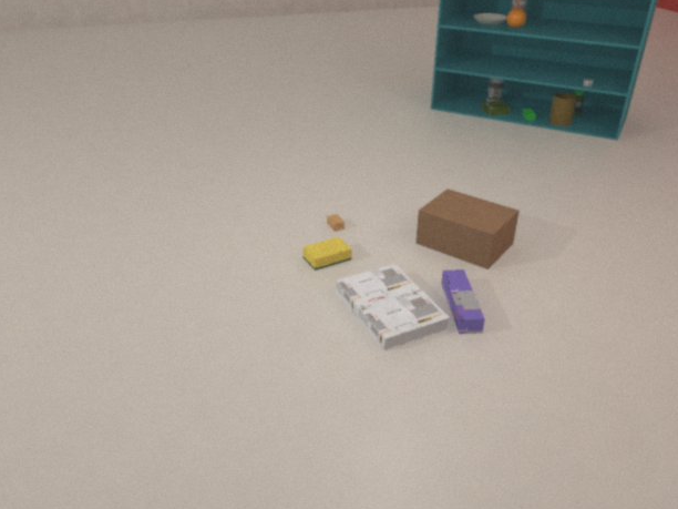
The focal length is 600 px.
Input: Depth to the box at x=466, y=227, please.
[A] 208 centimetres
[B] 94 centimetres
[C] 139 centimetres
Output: C
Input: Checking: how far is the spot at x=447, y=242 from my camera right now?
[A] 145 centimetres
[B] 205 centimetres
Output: A
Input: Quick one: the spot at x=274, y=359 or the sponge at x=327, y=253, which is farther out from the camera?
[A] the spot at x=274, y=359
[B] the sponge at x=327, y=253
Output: B
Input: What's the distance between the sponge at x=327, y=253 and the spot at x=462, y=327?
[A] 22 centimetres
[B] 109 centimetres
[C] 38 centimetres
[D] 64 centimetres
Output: C
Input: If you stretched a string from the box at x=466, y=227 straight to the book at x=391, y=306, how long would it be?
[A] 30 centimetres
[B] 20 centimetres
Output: A
